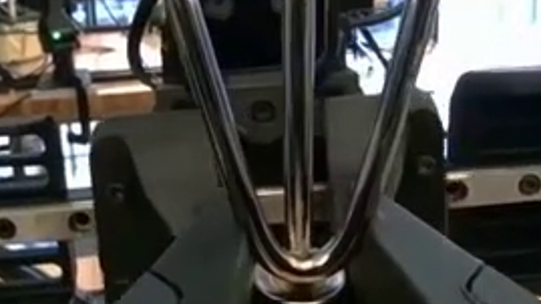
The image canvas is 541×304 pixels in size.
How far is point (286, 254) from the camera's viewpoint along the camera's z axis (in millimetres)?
89

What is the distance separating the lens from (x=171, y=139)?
0.15 meters

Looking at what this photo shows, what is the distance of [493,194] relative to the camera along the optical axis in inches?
7.23

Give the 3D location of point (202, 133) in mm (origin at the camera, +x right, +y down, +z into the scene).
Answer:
(-16, -4, 155)

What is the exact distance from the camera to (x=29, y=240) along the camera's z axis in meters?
0.17

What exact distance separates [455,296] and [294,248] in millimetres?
26

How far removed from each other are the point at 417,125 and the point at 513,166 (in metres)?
0.04

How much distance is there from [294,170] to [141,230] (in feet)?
0.26

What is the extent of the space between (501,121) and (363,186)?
11.0 cm

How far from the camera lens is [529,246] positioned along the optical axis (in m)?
0.20

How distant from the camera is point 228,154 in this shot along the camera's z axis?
86mm

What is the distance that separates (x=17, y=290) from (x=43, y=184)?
35 mm

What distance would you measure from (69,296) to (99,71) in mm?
1568

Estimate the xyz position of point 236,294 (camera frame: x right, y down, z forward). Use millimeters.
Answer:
(-4, 16, 73)

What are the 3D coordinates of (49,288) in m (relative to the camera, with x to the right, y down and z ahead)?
(-0.065, 0.040, 0.194)

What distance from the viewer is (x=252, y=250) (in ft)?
0.28

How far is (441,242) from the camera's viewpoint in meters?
0.08

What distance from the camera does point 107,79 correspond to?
1.67m
